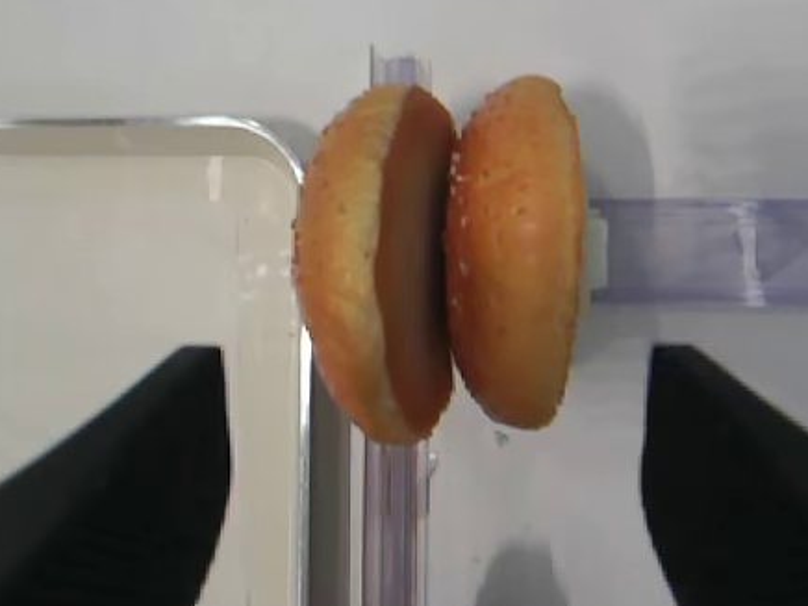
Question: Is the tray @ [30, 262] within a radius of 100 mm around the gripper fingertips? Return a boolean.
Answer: false

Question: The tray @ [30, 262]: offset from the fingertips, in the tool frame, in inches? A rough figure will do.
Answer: 6 in left, then 3 in down, then 8 in forward

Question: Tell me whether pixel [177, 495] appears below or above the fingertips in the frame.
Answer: below

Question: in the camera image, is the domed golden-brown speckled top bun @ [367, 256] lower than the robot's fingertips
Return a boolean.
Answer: false

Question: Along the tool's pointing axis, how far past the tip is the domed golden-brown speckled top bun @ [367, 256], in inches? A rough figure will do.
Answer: 3 in

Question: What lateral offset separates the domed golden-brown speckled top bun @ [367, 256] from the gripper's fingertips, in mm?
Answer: 14 mm left

